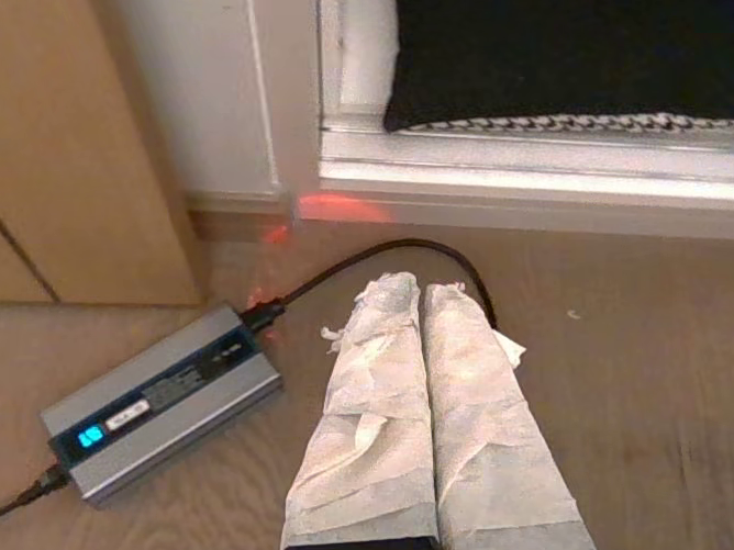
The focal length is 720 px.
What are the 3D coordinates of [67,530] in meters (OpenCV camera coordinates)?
(-0.295, 0.252, 0.676)

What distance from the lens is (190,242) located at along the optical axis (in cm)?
71.3

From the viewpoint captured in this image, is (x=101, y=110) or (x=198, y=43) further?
(x=198, y=43)

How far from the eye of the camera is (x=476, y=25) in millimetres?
808

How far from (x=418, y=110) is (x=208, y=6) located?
25.8cm

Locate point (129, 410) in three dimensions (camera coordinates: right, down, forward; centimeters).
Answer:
(-23.3, 13.2, 68.5)

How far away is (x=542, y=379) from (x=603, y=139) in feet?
0.94

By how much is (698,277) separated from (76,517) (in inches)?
28.71

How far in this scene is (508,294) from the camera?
2.696 feet

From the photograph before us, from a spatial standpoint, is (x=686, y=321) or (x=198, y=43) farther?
(x=686, y=321)

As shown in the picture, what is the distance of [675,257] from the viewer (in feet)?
2.81

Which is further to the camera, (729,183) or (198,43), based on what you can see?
(729,183)

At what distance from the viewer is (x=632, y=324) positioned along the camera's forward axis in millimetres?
810

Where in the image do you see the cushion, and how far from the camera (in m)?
(584,26), 0.810 m

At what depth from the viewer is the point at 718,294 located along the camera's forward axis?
83.2 cm

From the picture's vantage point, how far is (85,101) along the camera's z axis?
50.7 centimetres

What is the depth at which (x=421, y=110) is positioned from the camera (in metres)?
0.77

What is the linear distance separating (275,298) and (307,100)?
23.0 cm
